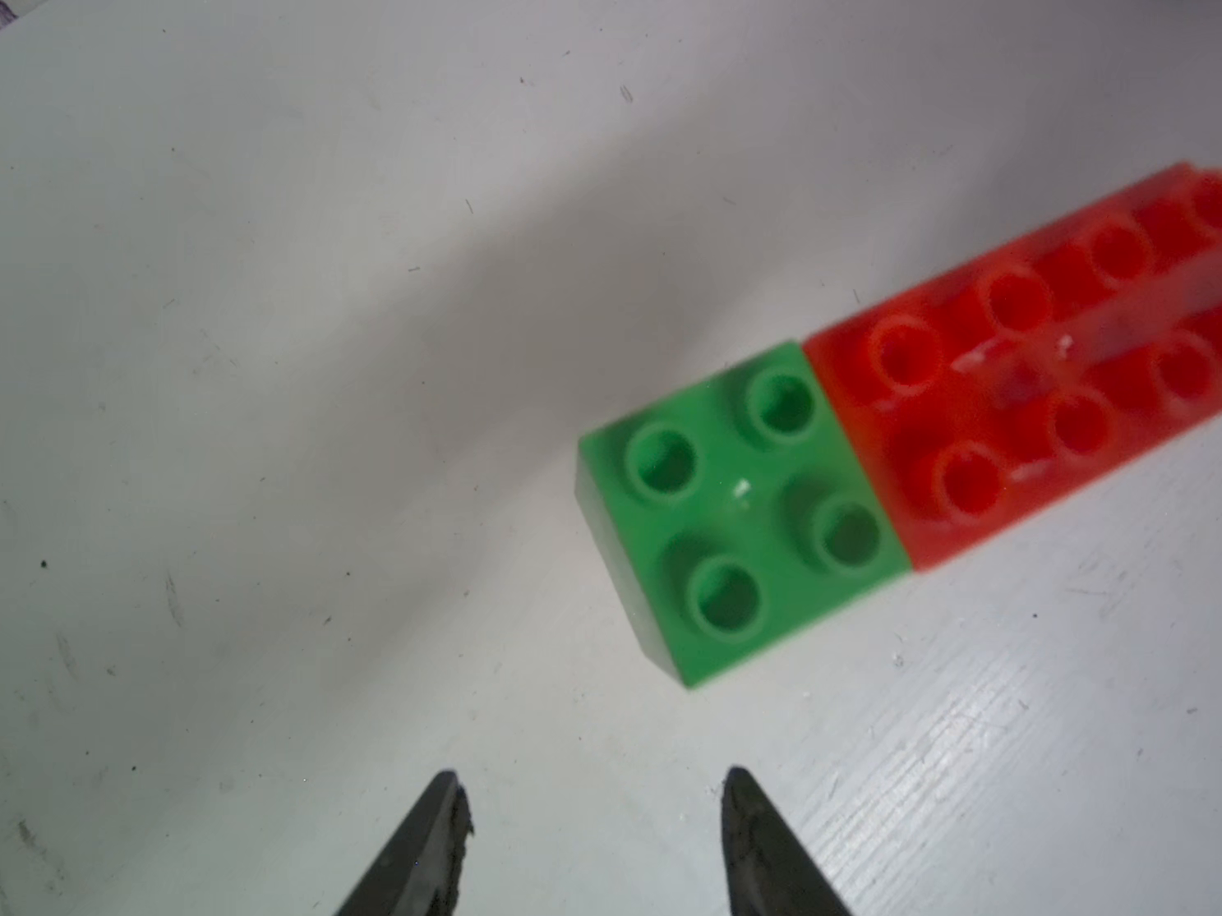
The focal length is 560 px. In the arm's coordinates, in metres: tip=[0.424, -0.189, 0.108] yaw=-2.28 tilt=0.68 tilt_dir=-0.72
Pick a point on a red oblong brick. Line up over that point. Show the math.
Red oblong brick: at (1055, 357)
Where the gripper would land: (594, 704)
Offset right in the image ≈ 0.060 m
Offset up in the image ≈ 0.059 m
Image right, in the arm's axes = (cos(yaw), sin(yaw)) = (cos(-2.28), sin(-2.28)) = (-0.651, -0.759)
Image up, in the arm's axes = (-sin(yaw), cos(yaw)) = (0.759, -0.651)
Move = offset right × image right + offset up × image up = 0.060 × (-0.651, -0.759) + 0.059 × (0.759, -0.651) = (0.006, -0.084) m
Goal = tip + move = (0.424, -0.189) + (0.006, -0.084) = (0.430, -0.273) m
Length of the move = √(0.006² + (-0.084)²) = 0.084 m
Lined up before the move (within 0.02 m)? 0.084 ≥ 0.02, so no
